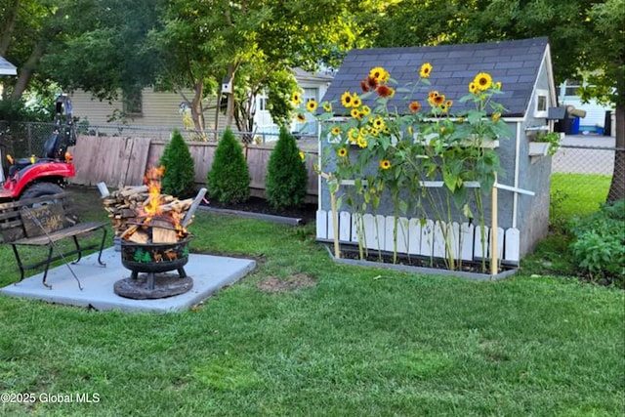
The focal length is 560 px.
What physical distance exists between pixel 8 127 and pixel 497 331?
11.9m

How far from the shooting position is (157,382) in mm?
3217

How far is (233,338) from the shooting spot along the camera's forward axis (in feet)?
12.5

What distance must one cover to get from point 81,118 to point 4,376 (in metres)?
19.0

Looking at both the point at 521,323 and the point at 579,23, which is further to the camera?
the point at 579,23

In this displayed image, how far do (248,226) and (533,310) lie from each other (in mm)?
4240

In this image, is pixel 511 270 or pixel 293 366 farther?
pixel 511 270

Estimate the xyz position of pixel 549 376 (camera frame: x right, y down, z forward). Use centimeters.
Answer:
(138, 98, 324)

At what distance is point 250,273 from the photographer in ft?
17.7

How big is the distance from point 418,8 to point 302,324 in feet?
18.0

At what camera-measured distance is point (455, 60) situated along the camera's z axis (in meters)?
6.06

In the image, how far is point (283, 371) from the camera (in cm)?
334

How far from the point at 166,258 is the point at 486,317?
8.34 feet

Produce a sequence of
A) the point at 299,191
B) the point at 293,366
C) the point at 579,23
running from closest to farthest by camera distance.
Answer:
the point at 293,366 < the point at 579,23 < the point at 299,191

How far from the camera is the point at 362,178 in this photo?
5992mm

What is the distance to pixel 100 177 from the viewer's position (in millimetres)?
11320

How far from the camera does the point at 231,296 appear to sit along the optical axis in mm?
4680

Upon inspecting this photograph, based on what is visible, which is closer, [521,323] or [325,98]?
[521,323]

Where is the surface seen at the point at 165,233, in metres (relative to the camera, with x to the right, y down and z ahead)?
(-1.19, 0.21, 4.52)

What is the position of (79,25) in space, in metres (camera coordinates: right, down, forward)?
(-5.17, -4.05, 12.37)

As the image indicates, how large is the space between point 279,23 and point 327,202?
233 inches

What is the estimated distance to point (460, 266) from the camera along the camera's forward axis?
18.2 feet

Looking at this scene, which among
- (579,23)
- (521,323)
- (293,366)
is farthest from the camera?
(579,23)
